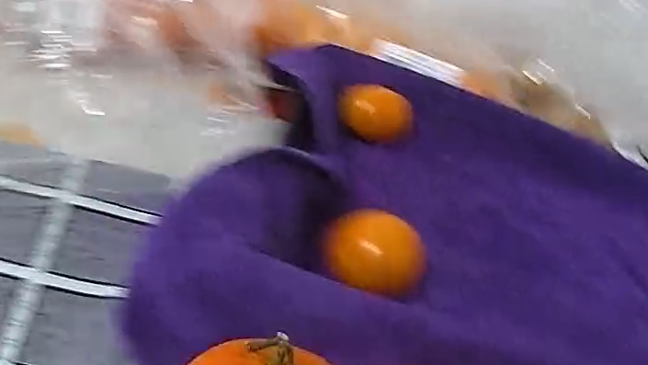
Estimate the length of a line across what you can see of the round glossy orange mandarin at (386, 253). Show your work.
Actual size ≈ 3.9 cm
Opposite edges: (325, 238), (425, 264)
Size in the image = √((425 - 325)² + (264 - 238)²) = 103 px
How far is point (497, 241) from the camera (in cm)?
25.9
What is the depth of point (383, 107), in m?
0.29
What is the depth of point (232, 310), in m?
0.16
